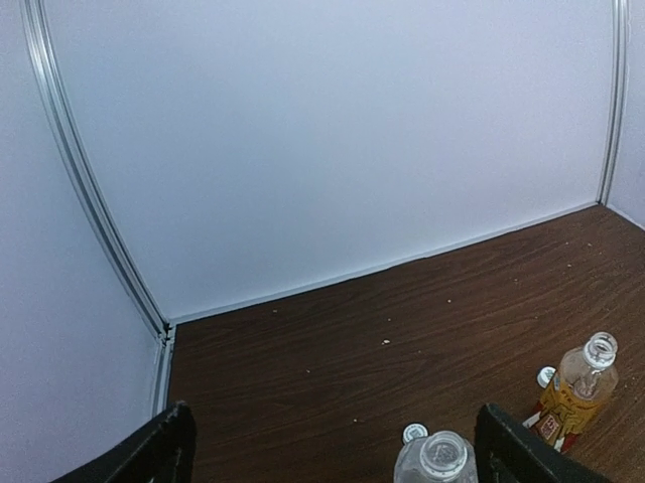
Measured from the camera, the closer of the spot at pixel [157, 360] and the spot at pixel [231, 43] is the spot at pixel [231, 43].
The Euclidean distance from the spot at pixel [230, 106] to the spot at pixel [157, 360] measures 460 millimetres.
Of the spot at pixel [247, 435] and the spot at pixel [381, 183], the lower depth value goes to the spot at pixel [247, 435].
